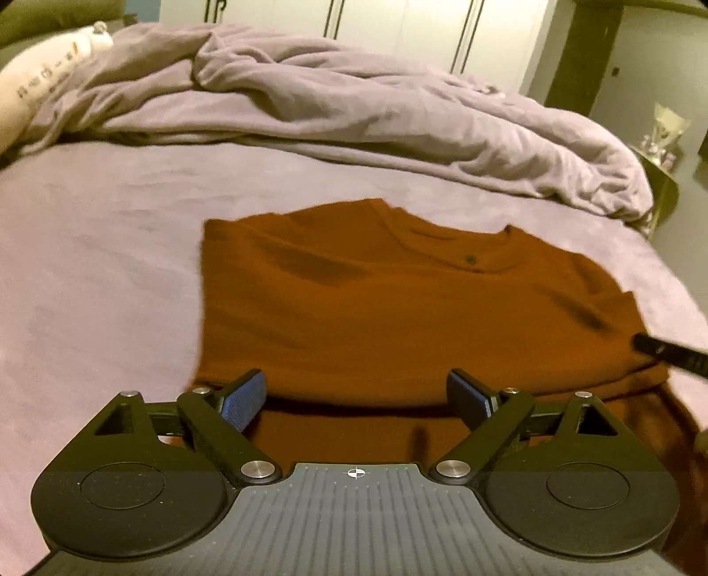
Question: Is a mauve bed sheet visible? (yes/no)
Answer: Yes

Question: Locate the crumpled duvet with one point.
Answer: (355,101)

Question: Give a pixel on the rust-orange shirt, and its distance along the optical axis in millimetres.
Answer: (398,310), 240 millimetres

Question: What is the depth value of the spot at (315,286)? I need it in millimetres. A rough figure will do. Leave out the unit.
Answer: 245

